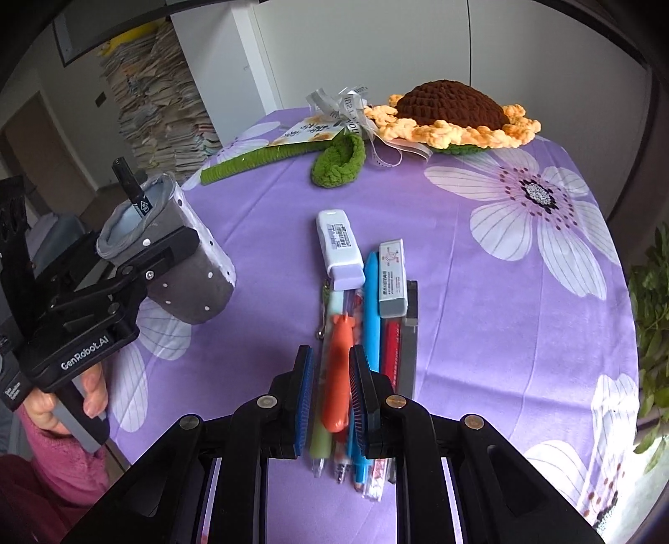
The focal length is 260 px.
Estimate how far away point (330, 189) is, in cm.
24.8
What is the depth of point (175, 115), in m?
0.770
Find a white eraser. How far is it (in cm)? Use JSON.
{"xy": [393, 303], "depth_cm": 14.7}
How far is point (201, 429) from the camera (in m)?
0.063
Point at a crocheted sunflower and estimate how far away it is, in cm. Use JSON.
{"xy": [449, 116], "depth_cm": 19.4}
